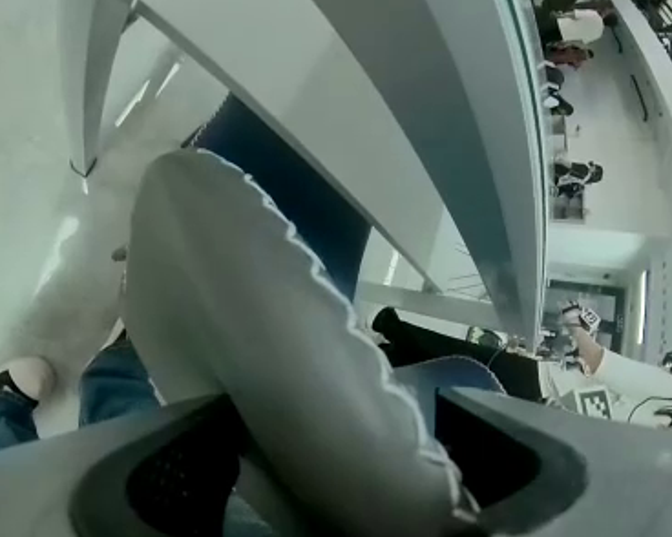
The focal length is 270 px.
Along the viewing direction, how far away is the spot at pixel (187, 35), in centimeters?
Somewhere near 16.0 cm.

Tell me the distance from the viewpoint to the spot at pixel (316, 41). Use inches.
9.8 in from the camera.

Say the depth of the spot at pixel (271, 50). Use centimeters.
It's about 21.5 cm away.

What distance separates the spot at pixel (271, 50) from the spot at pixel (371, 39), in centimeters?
Approximately 19.6 cm.

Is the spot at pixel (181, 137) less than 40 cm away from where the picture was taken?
no

